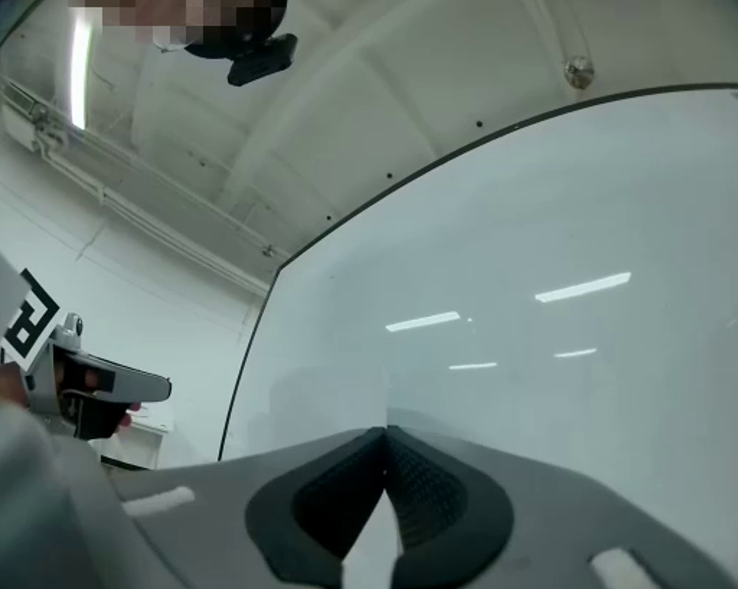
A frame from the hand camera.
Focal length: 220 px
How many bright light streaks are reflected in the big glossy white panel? Four
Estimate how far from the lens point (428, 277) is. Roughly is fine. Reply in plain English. Point (428, 277) appears at a camera distance of 21 cm.
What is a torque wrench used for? It is used to tighten a bolt or nut to a chosen amount of turning force.
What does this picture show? A wide-angle view past a gripper's dark, closed fingertips shows a large glossy whiteboard-like panel, a white ceiling, and another gripper-like device at the left.
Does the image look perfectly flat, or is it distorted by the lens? It is distorted, with straight edges bowed as in a wide-angle or fisheye view.
